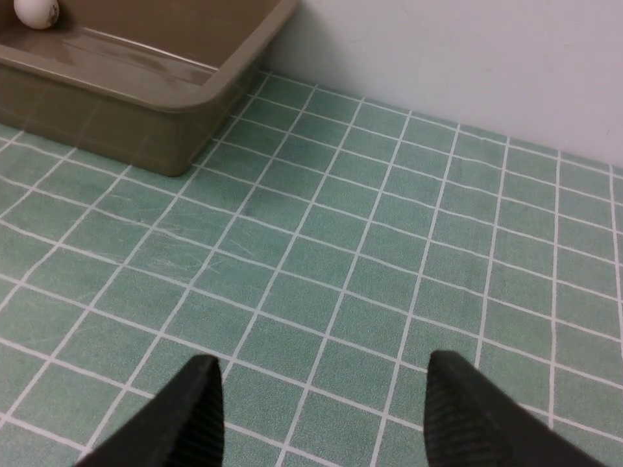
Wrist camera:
From the camera's point of view, is the surface at (x=413, y=58) more than 23 centimetres away? Answer yes or no.
yes
Work out how far the surface at (x=158, y=413) is from the camera's viewpoint. Use cm.
9
How far is the surface at (x=244, y=290) from me, looking through this camera? Use cm.
40
Which is the more faraway one, the surface at (x=172, y=394) or the surface at (x=614, y=417)?
surface at (x=614, y=417)
Tell me how far into the scene the surface at (x=106, y=130) sits, measured from the camera. Use cm.
44
Distance of the surface at (x=216, y=155) relative to the surface at (x=244, y=290)? Use cm.
15
Range to the surface at (x=216, y=155)? Use cm.
50
How far does the surface at (x=614, y=417) sit from the surface at (x=106, y=130)? Use cm.
40
